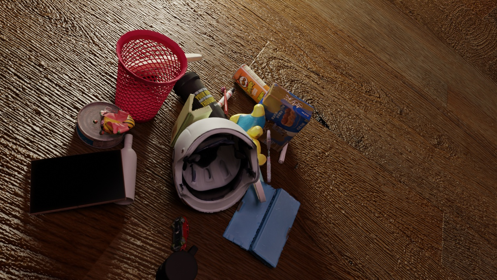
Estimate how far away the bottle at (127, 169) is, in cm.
94.7
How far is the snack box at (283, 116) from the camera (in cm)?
118.4
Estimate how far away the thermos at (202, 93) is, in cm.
116.1
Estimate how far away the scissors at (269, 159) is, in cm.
112.4
